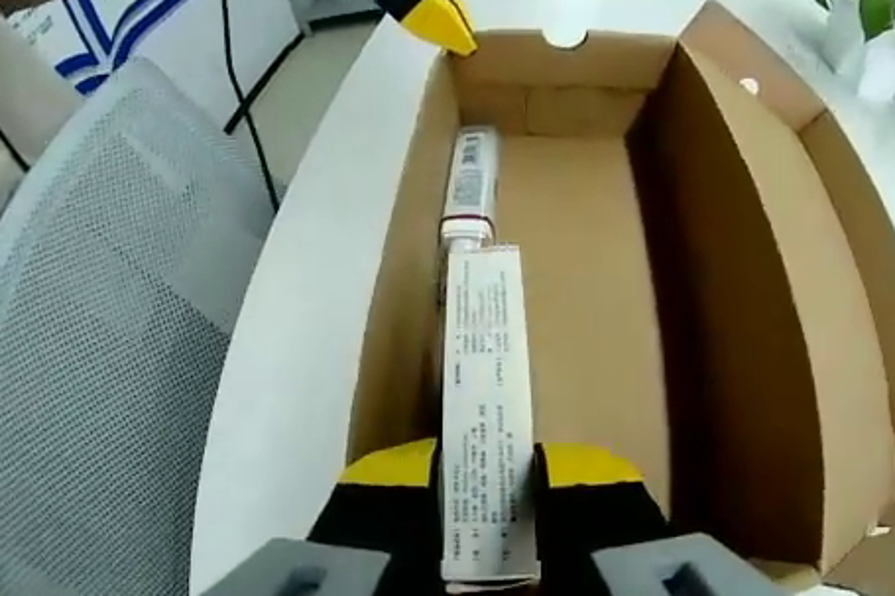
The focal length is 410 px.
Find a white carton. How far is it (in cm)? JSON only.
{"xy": [484, 467], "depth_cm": 10.7}
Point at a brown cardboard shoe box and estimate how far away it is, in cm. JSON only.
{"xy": [730, 329], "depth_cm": 16.6}
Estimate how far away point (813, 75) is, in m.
0.360
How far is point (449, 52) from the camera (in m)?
0.237
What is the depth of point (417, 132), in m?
0.188
